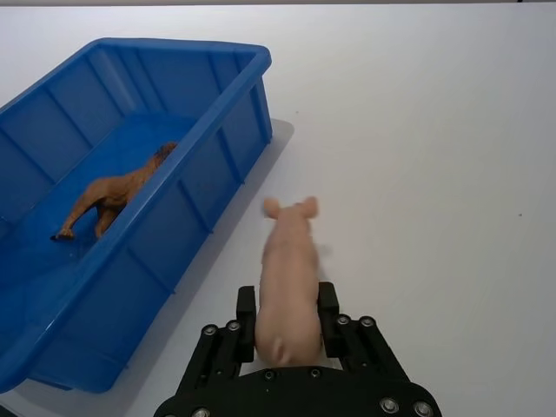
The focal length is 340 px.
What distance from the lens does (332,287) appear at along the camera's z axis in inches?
6.39

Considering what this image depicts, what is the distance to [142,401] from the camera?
17.5cm

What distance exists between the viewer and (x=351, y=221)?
0.224 meters

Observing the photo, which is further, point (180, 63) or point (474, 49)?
point (474, 49)

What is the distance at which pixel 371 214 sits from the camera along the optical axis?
0.738 ft

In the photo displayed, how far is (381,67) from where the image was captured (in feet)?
1.073

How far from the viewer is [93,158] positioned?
0.306m

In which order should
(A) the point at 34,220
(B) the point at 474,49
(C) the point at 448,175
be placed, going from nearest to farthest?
(C) the point at 448,175 → (A) the point at 34,220 → (B) the point at 474,49

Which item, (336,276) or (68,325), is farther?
(336,276)

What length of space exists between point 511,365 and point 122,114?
356 mm

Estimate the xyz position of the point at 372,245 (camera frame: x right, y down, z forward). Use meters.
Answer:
(0.059, 0.022, 0.210)

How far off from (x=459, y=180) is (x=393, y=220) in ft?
0.184

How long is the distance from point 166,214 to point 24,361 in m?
0.087

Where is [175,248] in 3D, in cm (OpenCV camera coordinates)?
(-6.0, 2.4, 20.3)

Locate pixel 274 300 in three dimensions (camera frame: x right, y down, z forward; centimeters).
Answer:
(-0.1, 4.1, 15.4)

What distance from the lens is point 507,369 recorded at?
15.9cm

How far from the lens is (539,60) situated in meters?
0.293

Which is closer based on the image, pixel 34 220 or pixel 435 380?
pixel 435 380

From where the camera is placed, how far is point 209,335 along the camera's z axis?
14.0cm

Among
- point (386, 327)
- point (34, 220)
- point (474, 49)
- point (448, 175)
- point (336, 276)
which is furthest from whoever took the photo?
point (474, 49)

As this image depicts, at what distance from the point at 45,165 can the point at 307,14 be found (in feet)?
1.109

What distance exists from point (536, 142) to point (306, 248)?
0.638ft

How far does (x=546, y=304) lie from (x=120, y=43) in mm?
350
